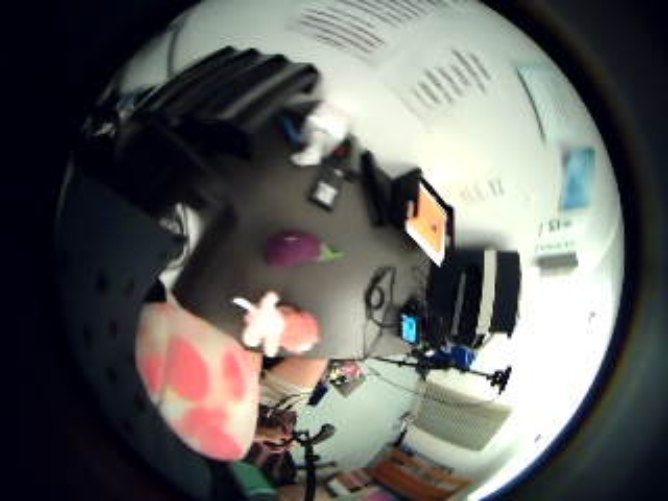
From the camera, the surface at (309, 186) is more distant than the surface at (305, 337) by 12.6 centimeters.
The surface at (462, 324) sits 74.3 centimeters from the camera.
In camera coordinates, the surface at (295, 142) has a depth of 44.1 centimeters.
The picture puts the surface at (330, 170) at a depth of 46.4 centimeters.
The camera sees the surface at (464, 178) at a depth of 48.2 centimeters.
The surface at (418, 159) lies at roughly 50.6 centimeters from the camera.
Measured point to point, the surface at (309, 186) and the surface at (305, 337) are 40.9 centimeters apart.
